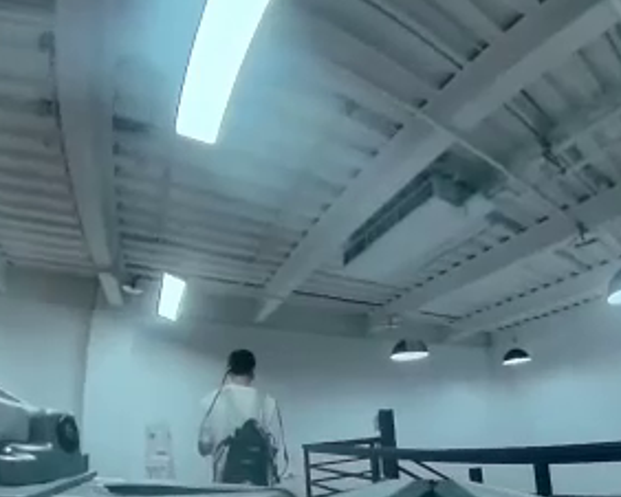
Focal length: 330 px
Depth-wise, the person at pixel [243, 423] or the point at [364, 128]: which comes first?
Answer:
The person at pixel [243, 423].
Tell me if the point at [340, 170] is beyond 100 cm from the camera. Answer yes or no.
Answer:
Yes.
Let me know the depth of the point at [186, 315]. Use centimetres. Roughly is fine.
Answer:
467 cm.
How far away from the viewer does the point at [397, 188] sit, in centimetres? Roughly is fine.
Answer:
229 cm.
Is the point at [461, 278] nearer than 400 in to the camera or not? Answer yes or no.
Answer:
Yes.
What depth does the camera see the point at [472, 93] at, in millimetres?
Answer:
1601 mm.
